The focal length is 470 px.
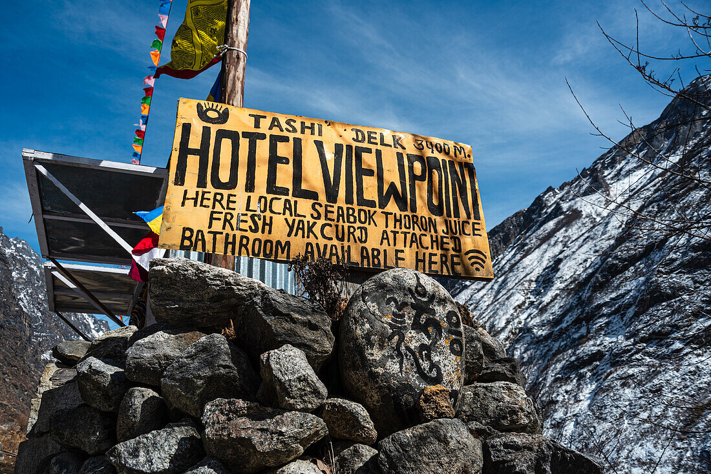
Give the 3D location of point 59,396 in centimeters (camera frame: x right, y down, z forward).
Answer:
(-260, 140, 415)

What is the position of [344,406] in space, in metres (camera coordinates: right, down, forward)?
(-0.07, 1.18, 3.27)

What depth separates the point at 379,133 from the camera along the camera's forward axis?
5.15 meters

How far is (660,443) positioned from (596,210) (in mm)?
30129

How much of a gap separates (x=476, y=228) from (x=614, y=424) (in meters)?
13.7

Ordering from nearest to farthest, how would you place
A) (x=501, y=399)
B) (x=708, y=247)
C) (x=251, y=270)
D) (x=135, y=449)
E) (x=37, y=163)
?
(x=135, y=449)
(x=501, y=399)
(x=708, y=247)
(x=37, y=163)
(x=251, y=270)

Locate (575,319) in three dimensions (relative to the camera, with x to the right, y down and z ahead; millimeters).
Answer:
(12217, 4610, 26172)

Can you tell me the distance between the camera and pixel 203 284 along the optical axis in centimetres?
363

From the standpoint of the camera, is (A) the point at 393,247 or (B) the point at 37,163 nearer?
(A) the point at 393,247

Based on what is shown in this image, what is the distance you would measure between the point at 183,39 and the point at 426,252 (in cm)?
432

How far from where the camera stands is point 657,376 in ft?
53.9

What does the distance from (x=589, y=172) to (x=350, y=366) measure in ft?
186

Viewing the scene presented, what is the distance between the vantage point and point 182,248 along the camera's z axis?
4.10 meters

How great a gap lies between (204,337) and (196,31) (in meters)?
4.40

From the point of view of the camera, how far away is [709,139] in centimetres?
529

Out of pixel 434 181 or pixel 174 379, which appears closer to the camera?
pixel 174 379

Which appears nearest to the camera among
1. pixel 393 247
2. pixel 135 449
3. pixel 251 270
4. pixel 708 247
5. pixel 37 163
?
pixel 135 449

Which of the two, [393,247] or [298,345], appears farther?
[393,247]

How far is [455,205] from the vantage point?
514 centimetres

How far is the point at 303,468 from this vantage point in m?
2.96

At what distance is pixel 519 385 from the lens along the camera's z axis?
4426 millimetres

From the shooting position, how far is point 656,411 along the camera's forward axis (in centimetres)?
1456

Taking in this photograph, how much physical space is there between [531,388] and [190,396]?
11537mm
